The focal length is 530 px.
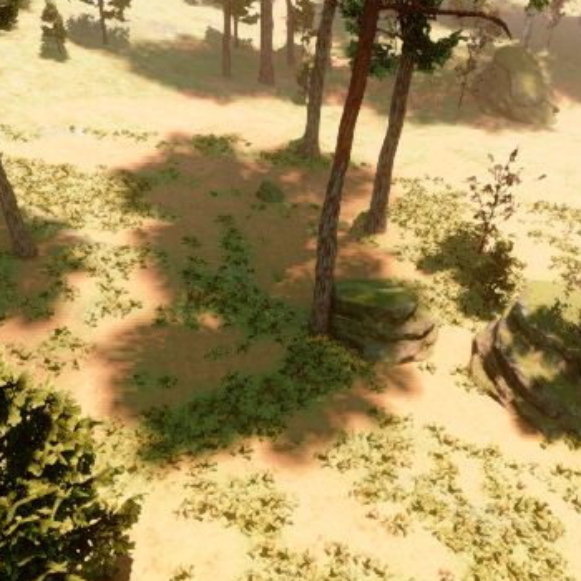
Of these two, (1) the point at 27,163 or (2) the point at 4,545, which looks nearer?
(2) the point at 4,545

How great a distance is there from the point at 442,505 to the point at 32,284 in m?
19.2

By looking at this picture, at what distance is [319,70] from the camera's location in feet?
114

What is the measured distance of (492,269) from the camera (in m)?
24.5

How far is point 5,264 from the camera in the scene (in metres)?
24.7

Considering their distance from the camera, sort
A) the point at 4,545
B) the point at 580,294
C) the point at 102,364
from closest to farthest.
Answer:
the point at 4,545 → the point at 102,364 → the point at 580,294

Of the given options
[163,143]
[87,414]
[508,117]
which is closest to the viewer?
[87,414]

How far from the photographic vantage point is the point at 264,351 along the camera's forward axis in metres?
22.7

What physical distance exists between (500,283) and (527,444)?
27.2 feet

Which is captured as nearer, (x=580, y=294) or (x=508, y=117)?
(x=580, y=294)

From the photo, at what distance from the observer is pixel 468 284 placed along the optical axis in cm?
2722

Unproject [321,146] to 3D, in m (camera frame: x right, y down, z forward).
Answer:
(2.35, -10.31, 39.66)

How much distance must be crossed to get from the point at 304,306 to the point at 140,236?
9.36m

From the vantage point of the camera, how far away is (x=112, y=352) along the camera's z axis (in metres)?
21.5

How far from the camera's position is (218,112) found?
137 feet

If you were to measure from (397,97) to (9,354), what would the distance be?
68.7 feet

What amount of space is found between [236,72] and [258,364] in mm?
37635

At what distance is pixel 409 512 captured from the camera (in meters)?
16.1

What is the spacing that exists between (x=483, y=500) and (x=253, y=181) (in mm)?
23759

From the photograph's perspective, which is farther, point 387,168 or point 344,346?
point 387,168

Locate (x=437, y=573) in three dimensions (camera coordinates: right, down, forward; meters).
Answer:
(4.26, 8.20, 14.49)

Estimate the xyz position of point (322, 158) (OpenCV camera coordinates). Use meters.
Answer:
(2.37, -9.10, 38.05)

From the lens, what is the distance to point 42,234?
2643cm
